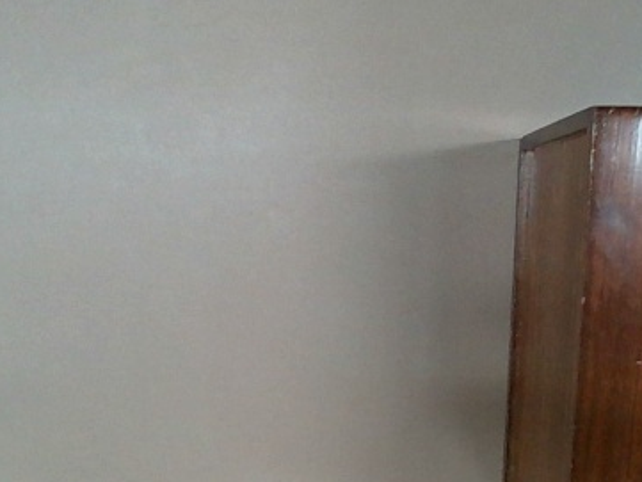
- Tell me the distance from the camera to the spot at pixel column 189, row 324. Answer in centimetres. Round it.
- 64 centimetres
- Tell me the distance from the camera to the spot at pixel column 313, row 75. Answer in centimetres. Round it.
- 62 centimetres
- Tell me the distance from the camera to the spot at pixel column 441, row 274. Answer in centimetres. Round it.
- 62 centimetres
- Tell me the distance from the camera to the spot at pixel column 345, row 338. Answer in centimetres. Round it.
- 63 centimetres
- Tell me the distance from the camera to the spot at pixel column 322, row 296. Answer in centimetres. Round it.
- 63 centimetres
- Tell me the distance from the camera to the spot at pixel column 347, row 456. Answer in centimetres. Round it.
- 64 centimetres
